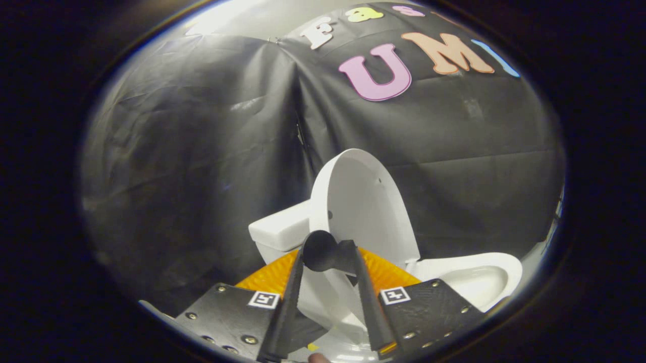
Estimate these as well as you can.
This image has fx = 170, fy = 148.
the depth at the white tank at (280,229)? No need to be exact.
19 centimetres or so.

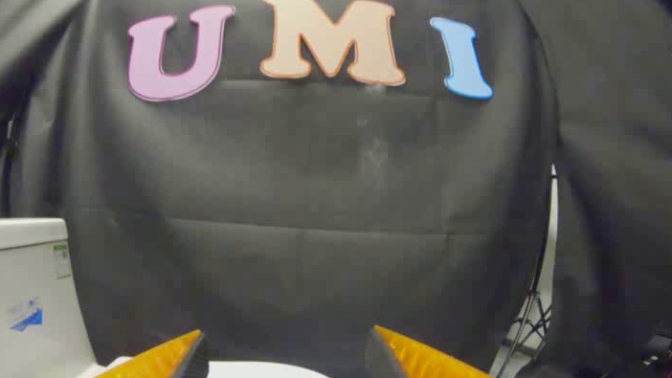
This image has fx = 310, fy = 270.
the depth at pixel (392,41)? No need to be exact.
76 centimetres or so.

